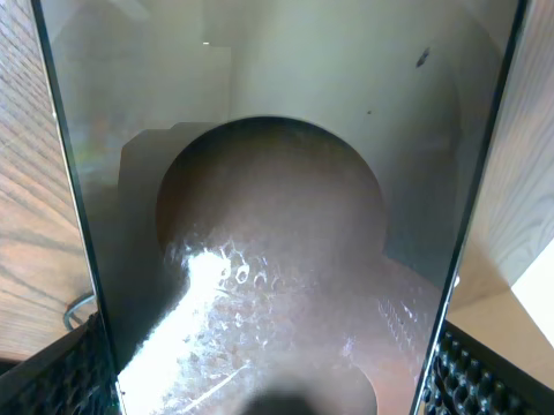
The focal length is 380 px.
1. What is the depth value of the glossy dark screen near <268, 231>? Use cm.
8.1 cm
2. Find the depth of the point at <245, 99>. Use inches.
2.8 in
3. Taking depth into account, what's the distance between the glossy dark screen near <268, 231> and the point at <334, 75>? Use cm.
3.4 cm
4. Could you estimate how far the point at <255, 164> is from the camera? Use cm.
7.6 cm
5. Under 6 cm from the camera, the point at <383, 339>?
nope
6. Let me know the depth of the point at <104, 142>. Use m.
0.074 m
